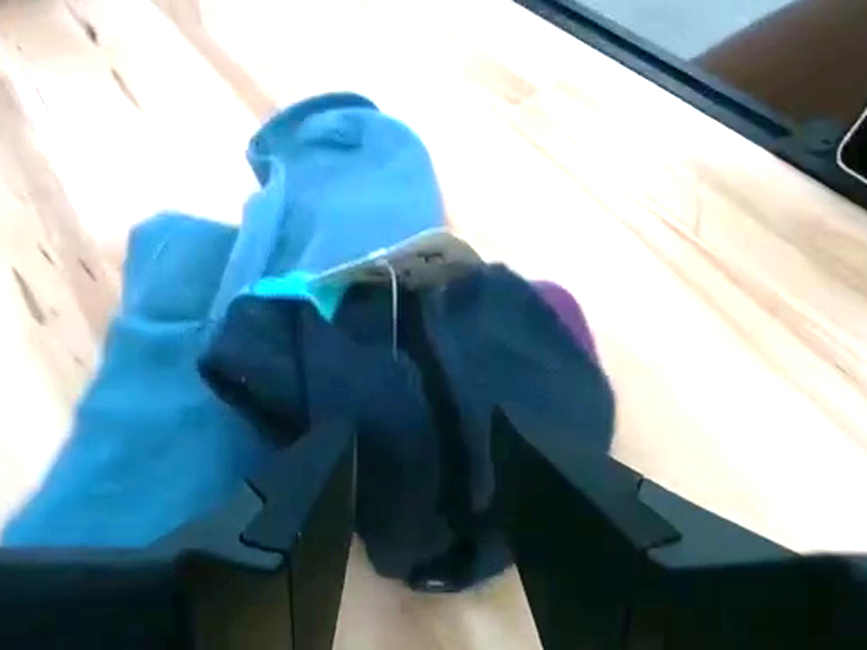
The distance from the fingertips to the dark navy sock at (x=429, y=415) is 0.01 meters.
